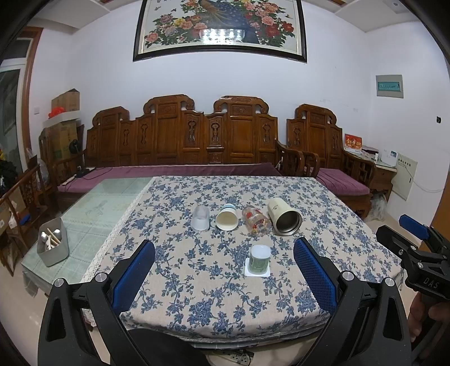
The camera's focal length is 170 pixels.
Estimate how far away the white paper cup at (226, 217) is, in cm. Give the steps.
Real span: about 6.7 cm
Edge pixels: (216, 217), (237, 217)
Apparent span = 237 - 216 = 21 px
Distance = focal length * real span / apparent span = 170 * 6.7 / 21 = 54.2 cm
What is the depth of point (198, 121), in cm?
153.5
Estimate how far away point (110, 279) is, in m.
0.065
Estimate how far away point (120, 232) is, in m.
0.505
